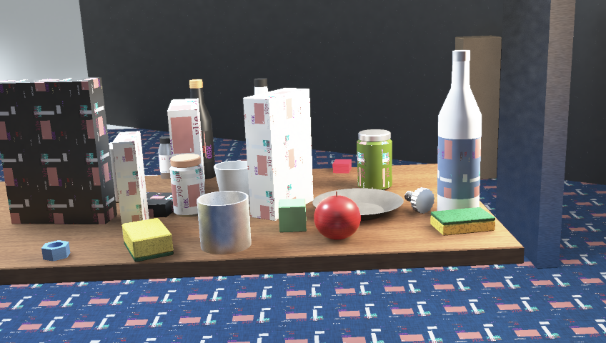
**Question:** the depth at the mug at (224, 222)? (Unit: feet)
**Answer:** around 3 feet

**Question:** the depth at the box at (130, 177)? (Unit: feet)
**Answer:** around 4 feet

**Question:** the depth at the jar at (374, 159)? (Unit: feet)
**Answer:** around 4 feet

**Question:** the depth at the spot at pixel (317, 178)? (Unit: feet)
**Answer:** around 5 feet

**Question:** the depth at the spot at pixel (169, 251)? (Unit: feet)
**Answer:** around 3 feet

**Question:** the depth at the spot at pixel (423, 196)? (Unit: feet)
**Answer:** around 4 feet

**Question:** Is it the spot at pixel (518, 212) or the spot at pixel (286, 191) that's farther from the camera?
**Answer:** the spot at pixel (518, 212)

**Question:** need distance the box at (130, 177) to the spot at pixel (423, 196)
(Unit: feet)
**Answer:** around 2 feet

